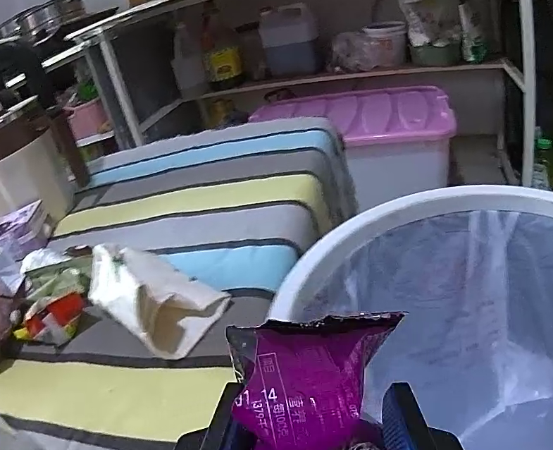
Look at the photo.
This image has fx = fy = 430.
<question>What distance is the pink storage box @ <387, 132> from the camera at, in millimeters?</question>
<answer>895 mm</answer>
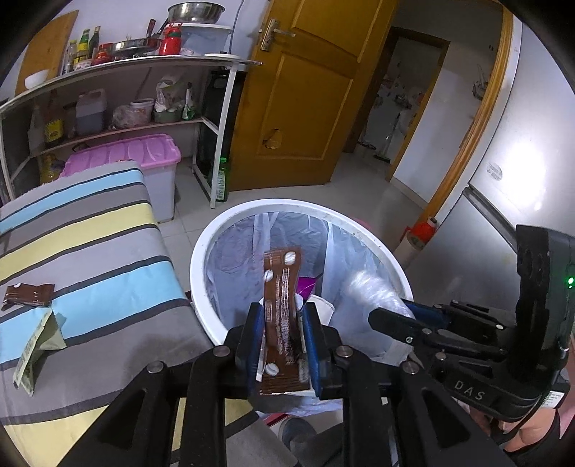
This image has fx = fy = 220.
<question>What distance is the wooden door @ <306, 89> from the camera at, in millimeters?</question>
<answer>946 mm</answer>
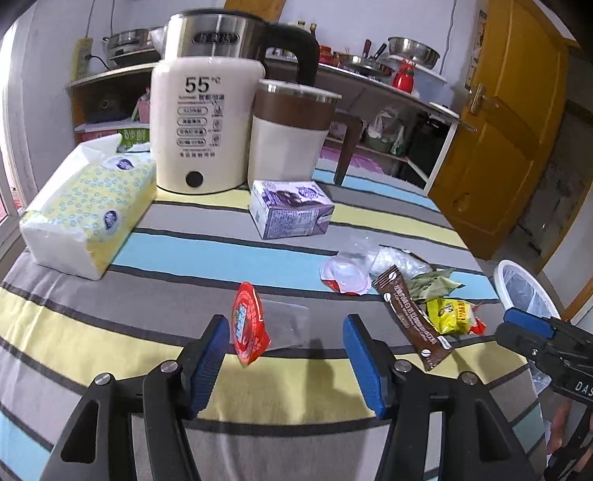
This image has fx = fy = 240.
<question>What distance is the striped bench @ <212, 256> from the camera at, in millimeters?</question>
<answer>195 mm</answer>
